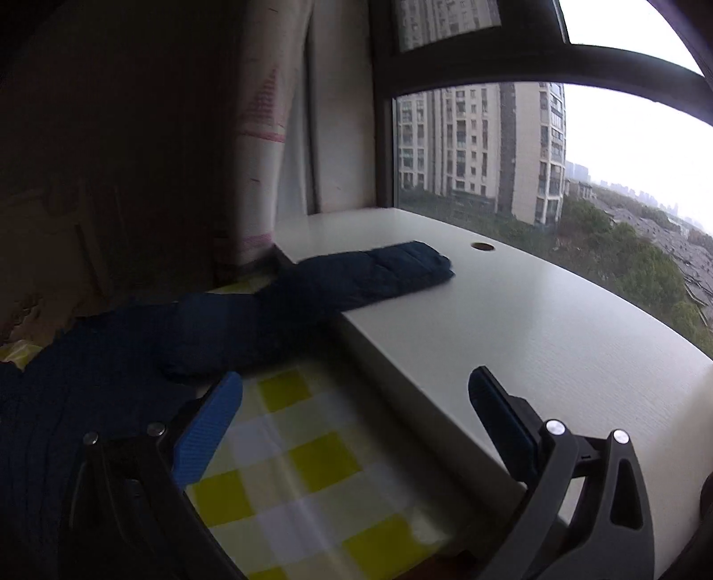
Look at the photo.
**Could you check which is nearer to the camera, the spot at pixel (425, 224) or the spot at pixel (413, 296)?**
spot at pixel (413, 296)

**Please tell me the depth of the spot at pixel (420, 507) as seen from the camera. Give it in meters. Round it. Just the number.**
0.18

**How much distance lies between the spot at pixel (582, 384) and the spot at pixel (189, 386), point to point (meters)? Round it. Just the number.**
0.45

**Work out how far the spot at pixel (420, 507) is from the spot at pixel (318, 142). Give it in meters. Round it. Just the number.**
0.80

**Compare the depth of the spot at pixel (326, 252) and the spot at pixel (318, 142). Which is farther?**
spot at pixel (318, 142)

**Camera distance of the spot at pixel (582, 384) (meters)? Round it. Just the number.**
0.19

**Compute the depth of the spot at pixel (189, 386) in camera coordinates. Give it in meters. Round it. Just the number.**
0.30

